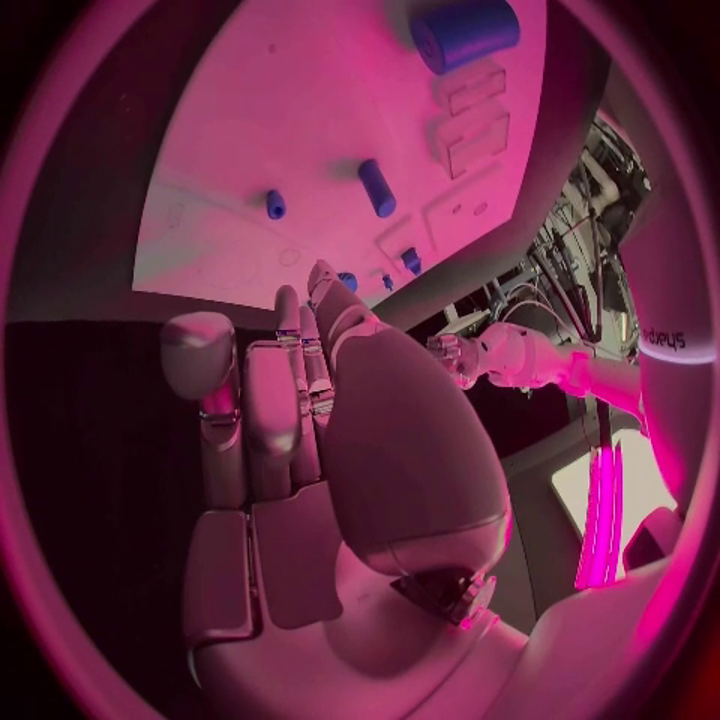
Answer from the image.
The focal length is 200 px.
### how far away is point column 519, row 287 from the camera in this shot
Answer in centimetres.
around 112.2 cm

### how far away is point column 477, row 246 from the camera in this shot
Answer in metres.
around 0.344 m

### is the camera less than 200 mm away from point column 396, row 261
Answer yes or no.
no

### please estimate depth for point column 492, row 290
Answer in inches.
around 50.1 in

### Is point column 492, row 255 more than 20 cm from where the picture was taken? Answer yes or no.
yes

